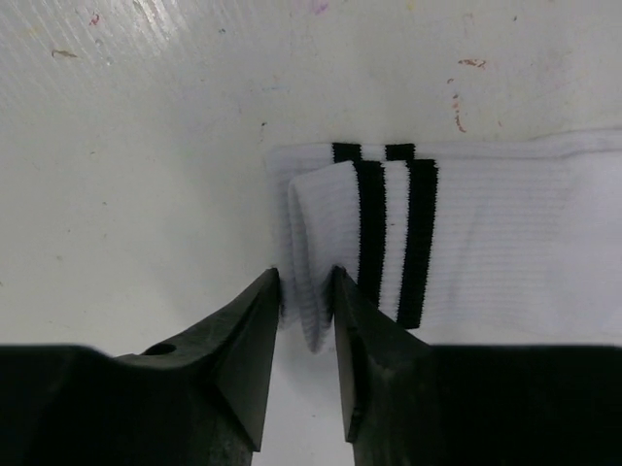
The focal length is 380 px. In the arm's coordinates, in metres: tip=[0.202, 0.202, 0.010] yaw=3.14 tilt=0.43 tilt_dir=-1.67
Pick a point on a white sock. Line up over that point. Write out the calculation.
White sock: at (523, 235)
Spot straight below the gripper: (305, 278)
Error right in the picture ≈ 0.085 m
Error up in the picture ≈ 0.016 m
Picture right, in the arm's axes = (cos(yaw), sin(yaw)) = (cos(3.14), sin(3.14)) = (-1.000, 0.002)
Picture up, in the arm's axes = (-sin(yaw), cos(yaw)) = (-0.002, -1.000)
Move = error right × picture right + error up × picture up = 0.085 × (-1.000, 0.002) + 0.016 × (-0.002, -1.000) = (-0.085, -0.016) m
Goal = tip + move = (0.202, 0.202) + (-0.085, -0.016) = (0.117, 0.186) m
Distance to move = √((-0.085)² + (-0.016)²) = 0.086 m
Lined up to begin with (within 0.02 m)? 0.086 ≥ 0.02, so no
